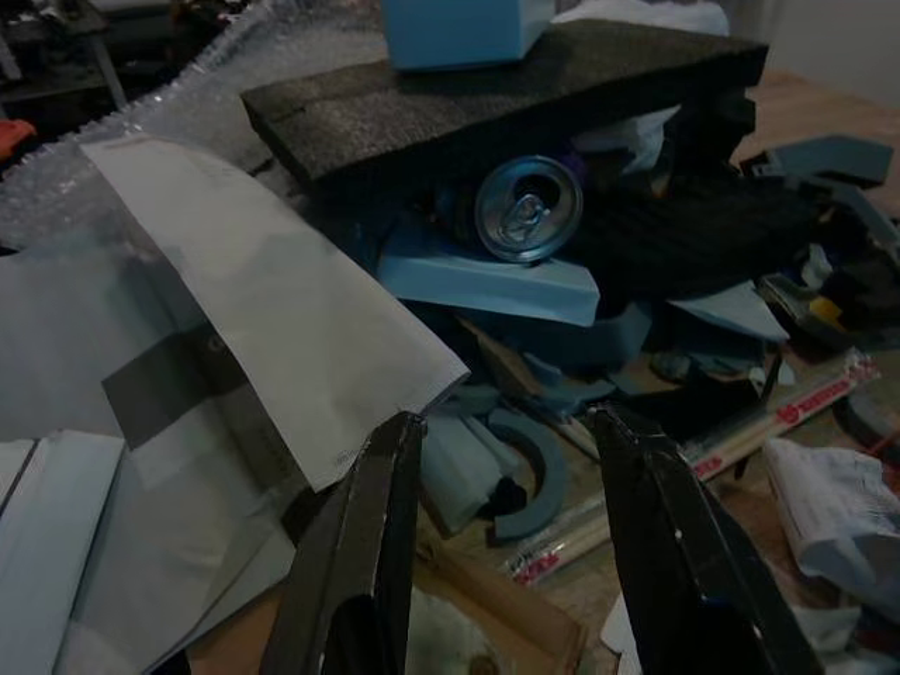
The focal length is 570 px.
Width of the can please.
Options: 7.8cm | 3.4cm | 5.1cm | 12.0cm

5.1cm

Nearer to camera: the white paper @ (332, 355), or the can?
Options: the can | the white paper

the white paper

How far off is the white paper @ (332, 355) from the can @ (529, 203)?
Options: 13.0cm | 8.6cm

13.0cm

